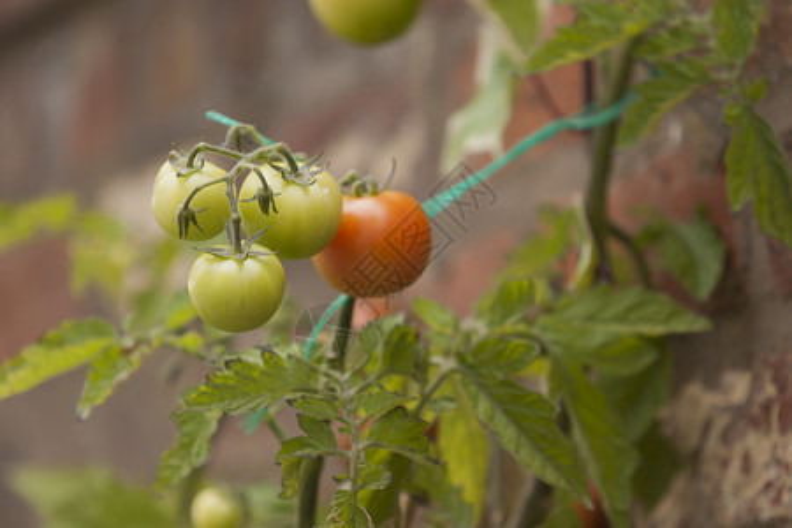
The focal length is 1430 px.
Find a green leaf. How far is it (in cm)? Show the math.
Pixel: (623, 314)
Edges: (539, 317), (708, 321)
Apparent span = √((708 - 539)² + (321 - 317)²) = 169 px
Physical span ≈ 9.1 cm
Depth = focal length × physical span / apparent span = 1430 × 9.1 / 169 = 77.0 cm
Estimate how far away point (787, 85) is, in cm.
80.9
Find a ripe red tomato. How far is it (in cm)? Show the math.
Pixel: (377, 245)
Edges: (331, 286), (419, 208)
Apparent span = √((419 - 331)² + (286 - 208)²) = 118 px
Physical span ≈ 5.0 cm
Depth = focal length × physical span / apparent span = 1430 × 5.0 / 118 = 60.6 cm
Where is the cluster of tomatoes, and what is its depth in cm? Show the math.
Pixel: (286, 231)
Edges: (155, 217), (430, 245)
Apparent span = √((430 - 155)² + (245 - 217)²) = 276 px
Physical span ≈ 10.8 cm
Depth = focal length × physical span / apparent span = 1430 × 10.8 / 276 = 56.0 cm
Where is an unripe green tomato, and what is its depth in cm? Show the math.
Pixel: (293, 213)
Edges: (240, 208), (340, 219)
Apparent span = √((340 - 240)² + (219 - 208)²) = 101 px
Physical span ≈ 4.0 cm
Depth = focal length × physical span / apparent span = 1430 × 4.0 / 101 = 56.6 cm
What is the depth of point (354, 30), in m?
0.833
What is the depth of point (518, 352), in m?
0.658
